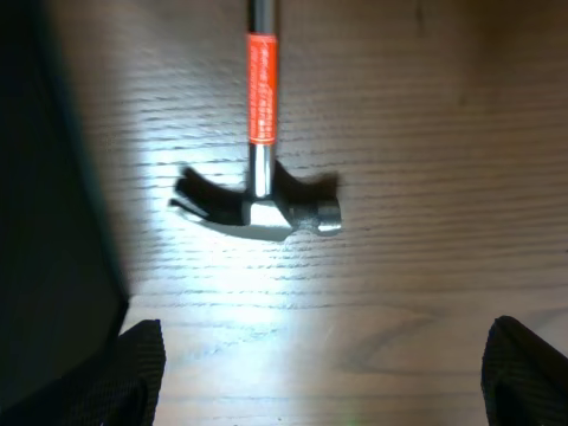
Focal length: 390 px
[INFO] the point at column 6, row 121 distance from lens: 4.2 in
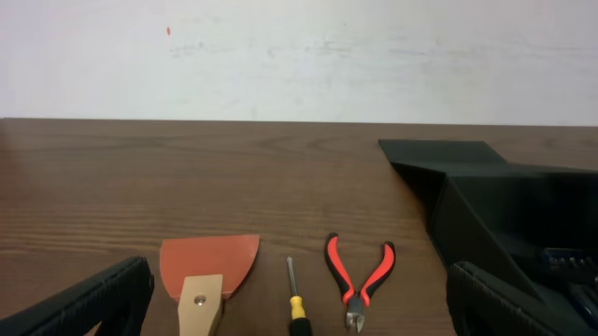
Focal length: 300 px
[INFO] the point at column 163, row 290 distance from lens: 11.0 in
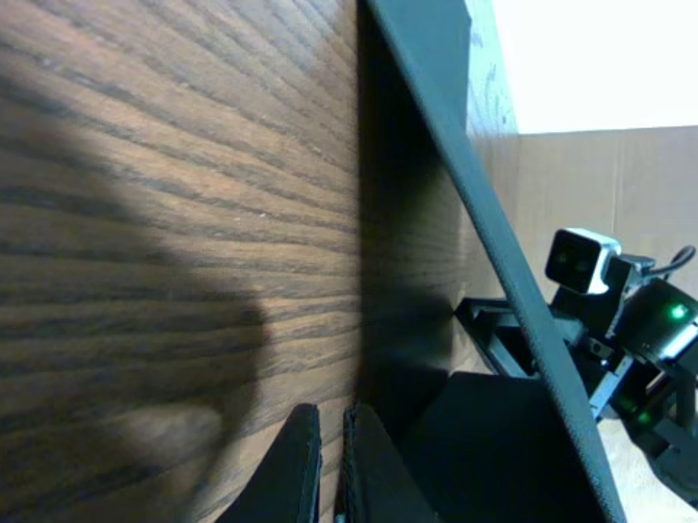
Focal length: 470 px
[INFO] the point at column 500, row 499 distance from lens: 6.8 in
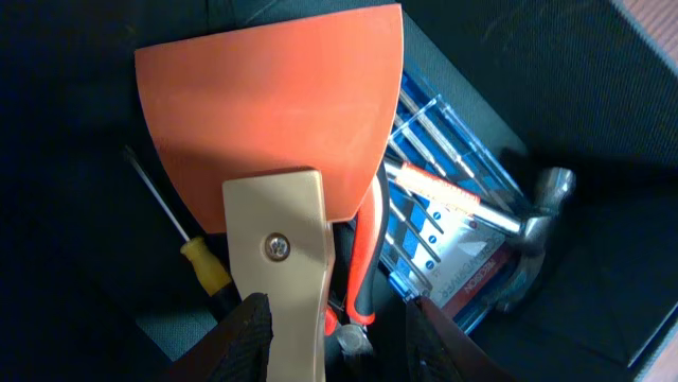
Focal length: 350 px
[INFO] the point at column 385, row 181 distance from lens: 4.9 in
